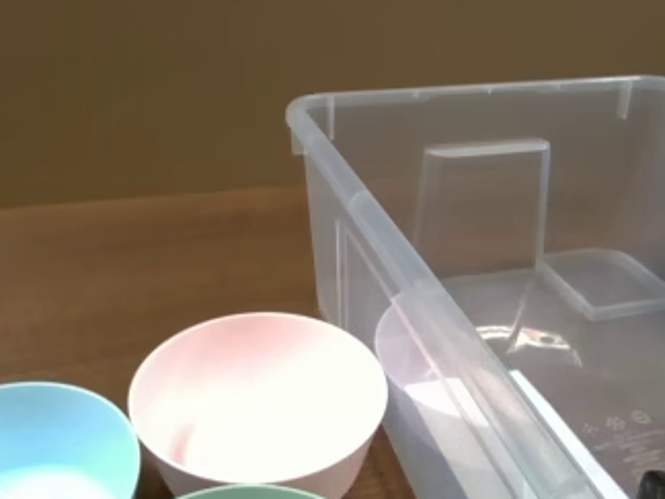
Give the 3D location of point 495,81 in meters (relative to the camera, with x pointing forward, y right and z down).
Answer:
(0.628, 0.151, -0.156)

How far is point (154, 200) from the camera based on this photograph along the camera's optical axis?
598mm

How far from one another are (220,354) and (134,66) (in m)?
0.30

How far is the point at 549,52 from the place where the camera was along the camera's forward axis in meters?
0.63

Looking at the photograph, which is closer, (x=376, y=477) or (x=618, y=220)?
(x=376, y=477)

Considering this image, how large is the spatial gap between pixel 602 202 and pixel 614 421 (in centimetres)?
19.4

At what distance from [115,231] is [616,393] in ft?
1.28

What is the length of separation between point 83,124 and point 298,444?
1.184 ft

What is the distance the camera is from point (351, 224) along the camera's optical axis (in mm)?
286

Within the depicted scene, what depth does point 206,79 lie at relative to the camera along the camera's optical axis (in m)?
0.56

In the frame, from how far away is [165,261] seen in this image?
50.1 centimetres

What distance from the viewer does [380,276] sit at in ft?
0.84

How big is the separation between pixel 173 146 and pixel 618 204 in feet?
1.20

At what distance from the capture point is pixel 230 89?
574 mm

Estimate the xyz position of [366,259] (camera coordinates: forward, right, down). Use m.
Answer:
(0.279, 0.014, 0.004)

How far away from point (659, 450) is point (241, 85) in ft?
1.37

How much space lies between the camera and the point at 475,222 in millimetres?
466

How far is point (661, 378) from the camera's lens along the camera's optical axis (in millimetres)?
387

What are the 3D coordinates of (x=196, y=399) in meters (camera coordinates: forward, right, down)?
(0.344, -0.071, 0.078)

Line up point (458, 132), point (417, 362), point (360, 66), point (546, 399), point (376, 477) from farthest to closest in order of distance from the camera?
point (360, 66), point (458, 132), point (546, 399), point (376, 477), point (417, 362)

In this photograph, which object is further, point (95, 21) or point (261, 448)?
point (95, 21)

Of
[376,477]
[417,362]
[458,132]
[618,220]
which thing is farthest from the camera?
[618,220]
